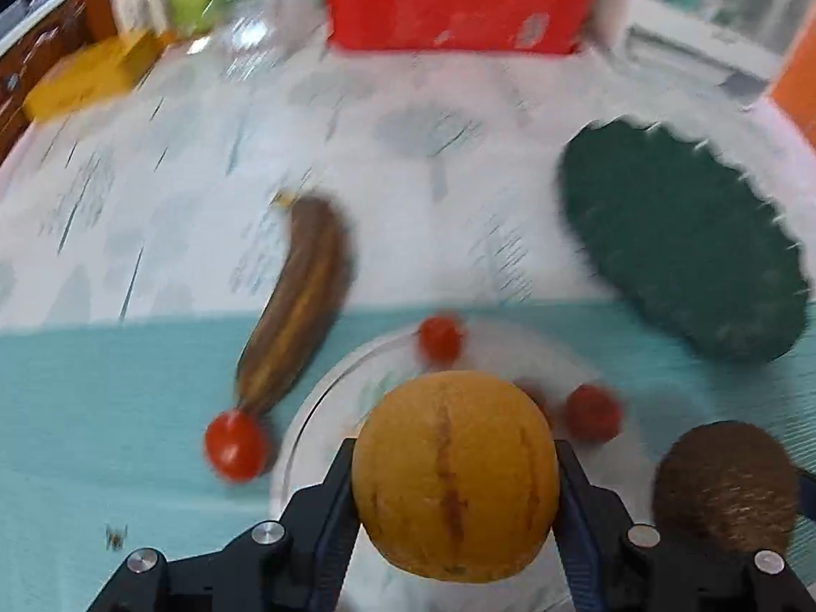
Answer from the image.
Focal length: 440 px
Moving straight at a fixed speed, which of the round yellow striped fruit near (453,500) or the brown overripe banana near (299,299) would take the camera fewer seconds to touch? the round yellow striped fruit
If the brown overripe banana near (299,299) and the round yellow striped fruit near (453,500) were packed into a tray keeping their left-to-right order from the photo, which end would the brown overripe banana near (299,299) go in, right or left? left
Which of the brown overripe banana near (299,299) or the round yellow striped fruit near (453,500) does not have the other one to its left, from the camera's view? the brown overripe banana
If the rule is 'grab the brown overripe banana near (299,299) unless it is farther from the camera than the round yellow striped fruit near (453,500)', should the brown overripe banana near (299,299) be grabbed? no
If y increases upward from the bottom of the image, is the y of the round yellow striped fruit near (453,500) minus the y of the brown overripe banana near (299,299) positive or negative? negative
Cutting away the image from the bottom up, is the round yellow striped fruit near (453,500) gone before the brown overripe banana near (299,299)? yes
